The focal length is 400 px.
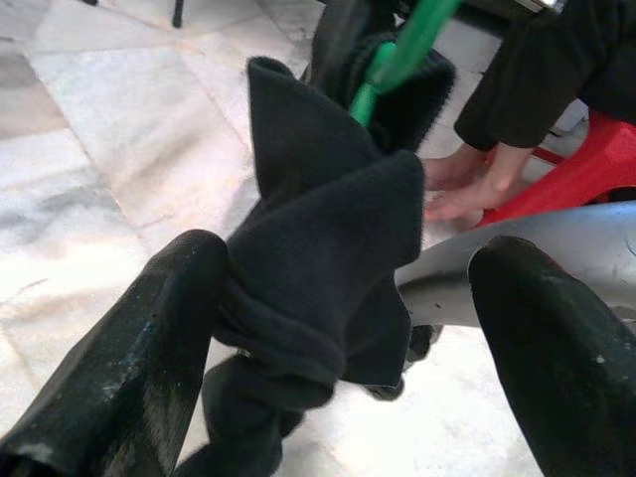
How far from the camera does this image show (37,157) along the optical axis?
825 mm

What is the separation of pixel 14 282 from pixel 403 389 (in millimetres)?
765

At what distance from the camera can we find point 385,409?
0.776 m

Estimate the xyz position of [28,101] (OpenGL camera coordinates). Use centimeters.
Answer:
(-65.2, 30.5, -87.1)

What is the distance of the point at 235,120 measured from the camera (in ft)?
3.206

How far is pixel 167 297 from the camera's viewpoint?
67 millimetres

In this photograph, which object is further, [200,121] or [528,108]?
[200,121]

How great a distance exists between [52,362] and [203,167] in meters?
0.480

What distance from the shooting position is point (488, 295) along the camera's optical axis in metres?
0.094

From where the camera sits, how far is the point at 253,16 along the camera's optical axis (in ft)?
3.728

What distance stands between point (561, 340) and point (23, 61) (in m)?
1.193

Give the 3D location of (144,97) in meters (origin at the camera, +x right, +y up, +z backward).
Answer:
(-0.425, 0.339, -0.942)

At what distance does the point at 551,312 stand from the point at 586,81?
73.8 cm

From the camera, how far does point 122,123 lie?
35.48 inches

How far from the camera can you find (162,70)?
985 millimetres

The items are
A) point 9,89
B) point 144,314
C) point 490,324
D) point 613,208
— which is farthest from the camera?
point 9,89

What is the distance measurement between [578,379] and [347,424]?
755 millimetres

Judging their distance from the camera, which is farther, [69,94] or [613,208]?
[69,94]

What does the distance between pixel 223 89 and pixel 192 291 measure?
3.387 ft

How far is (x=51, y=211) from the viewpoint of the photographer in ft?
2.581

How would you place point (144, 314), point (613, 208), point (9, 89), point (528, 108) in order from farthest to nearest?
point (9, 89)
point (528, 108)
point (613, 208)
point (144, 314)

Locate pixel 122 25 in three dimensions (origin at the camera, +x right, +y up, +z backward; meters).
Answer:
(-0.514, 0.550, -1.010)

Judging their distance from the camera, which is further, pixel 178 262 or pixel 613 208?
pixel 613 208
